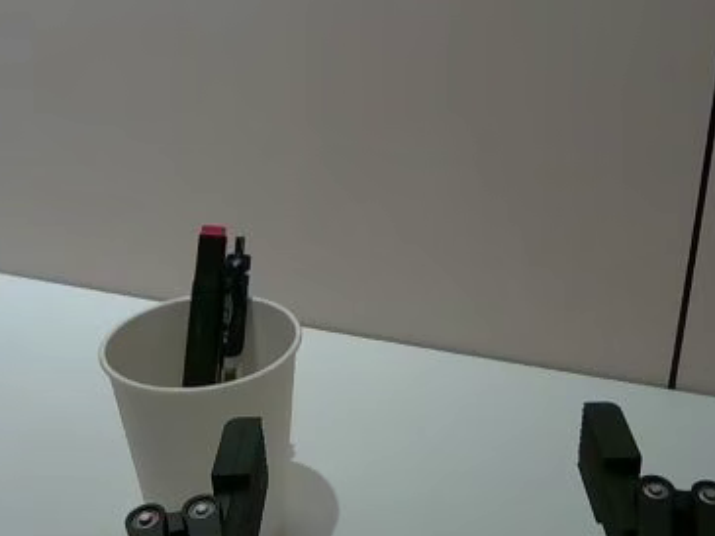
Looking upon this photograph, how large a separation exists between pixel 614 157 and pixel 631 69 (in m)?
0.054

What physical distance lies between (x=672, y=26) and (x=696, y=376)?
0.741ft

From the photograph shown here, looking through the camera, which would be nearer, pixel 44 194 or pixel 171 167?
pixel 171 167

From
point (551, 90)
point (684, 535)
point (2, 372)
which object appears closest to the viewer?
point (684, 535)

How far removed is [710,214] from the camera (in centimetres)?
44.8

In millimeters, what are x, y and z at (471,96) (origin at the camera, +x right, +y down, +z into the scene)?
(71, -107, 471)

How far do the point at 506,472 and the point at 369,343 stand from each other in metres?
0.158

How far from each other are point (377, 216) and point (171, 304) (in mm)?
186

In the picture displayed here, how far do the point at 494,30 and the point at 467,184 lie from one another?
10.1cm

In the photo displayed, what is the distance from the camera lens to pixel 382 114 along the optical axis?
0.496 metres

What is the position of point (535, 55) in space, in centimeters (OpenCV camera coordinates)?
(10.6, -12.7, 44.6)

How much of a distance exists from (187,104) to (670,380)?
0.380m

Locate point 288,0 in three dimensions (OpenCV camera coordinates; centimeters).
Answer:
(-4.4, -17.2, 48.7)

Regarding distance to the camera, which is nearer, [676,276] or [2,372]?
[676,276]

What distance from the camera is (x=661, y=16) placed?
413mm

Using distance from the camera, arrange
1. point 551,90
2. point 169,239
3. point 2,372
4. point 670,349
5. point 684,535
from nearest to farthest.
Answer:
point 684,535, point 551,90, point 670,349, point 2,372, point 169,239

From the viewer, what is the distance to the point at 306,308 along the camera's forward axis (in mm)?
579

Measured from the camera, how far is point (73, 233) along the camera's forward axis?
628 millimetres

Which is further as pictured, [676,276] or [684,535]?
[676,276]

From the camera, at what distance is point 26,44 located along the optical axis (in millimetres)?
568

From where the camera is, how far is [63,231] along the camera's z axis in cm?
63.1

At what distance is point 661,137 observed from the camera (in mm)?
440

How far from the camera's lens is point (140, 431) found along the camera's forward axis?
33.1 centimetres
